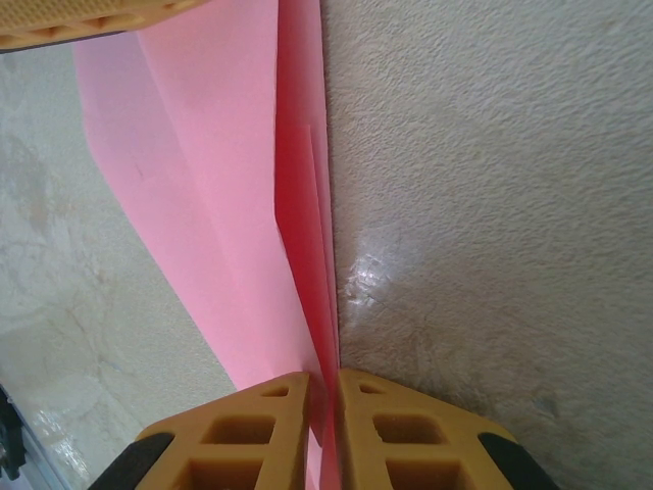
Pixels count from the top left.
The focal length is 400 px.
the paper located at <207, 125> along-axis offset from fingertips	0.03 meters
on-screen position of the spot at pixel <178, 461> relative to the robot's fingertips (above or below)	Below
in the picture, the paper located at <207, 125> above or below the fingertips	Above
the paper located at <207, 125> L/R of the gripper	Left
